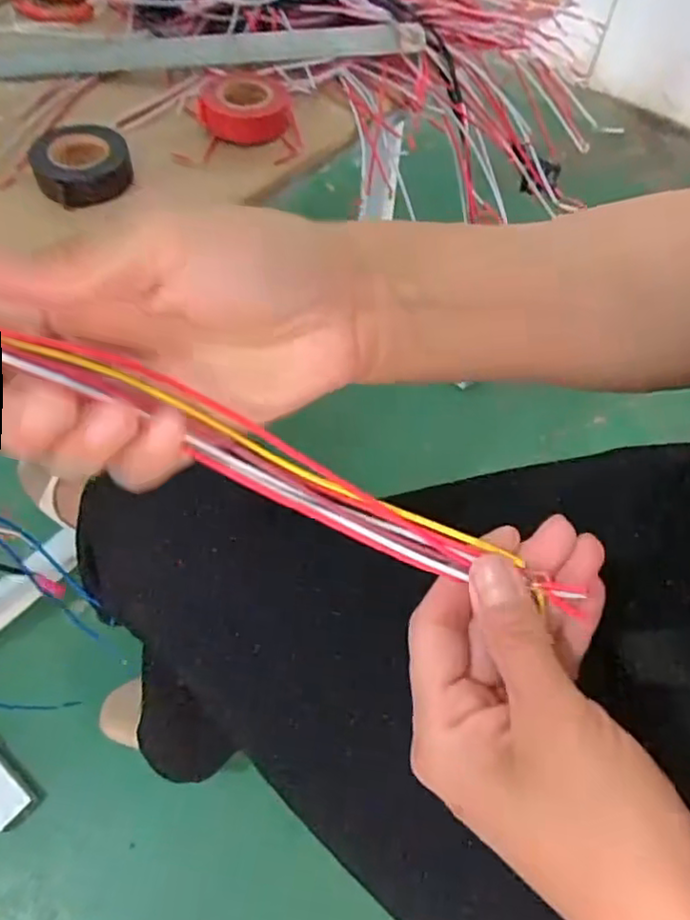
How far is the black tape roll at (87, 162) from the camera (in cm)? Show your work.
Edge pixels: (29, 164), (132, 164)
True size ~ 6.5 cm
Apparent size = 132 - 29 = 103 px
Focal length ~ 660 px
Depth = focal length * true size / apparent size = 660 * 6.5 / 103 = 41.7 cm
